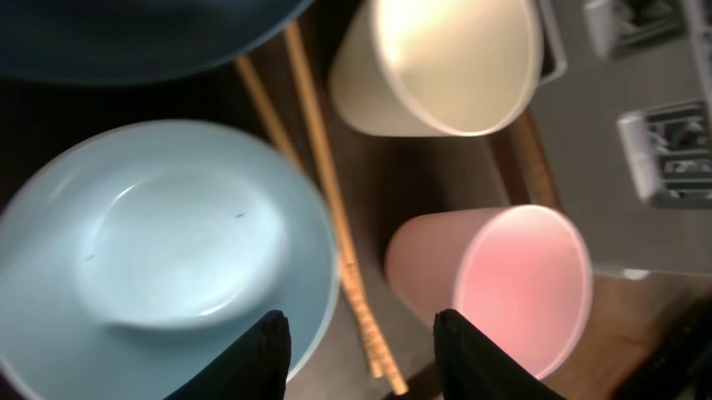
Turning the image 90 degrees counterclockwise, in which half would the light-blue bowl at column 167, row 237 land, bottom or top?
Bottom
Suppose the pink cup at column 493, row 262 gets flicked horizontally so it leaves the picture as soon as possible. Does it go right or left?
Right
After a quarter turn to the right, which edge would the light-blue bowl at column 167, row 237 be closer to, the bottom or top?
Top
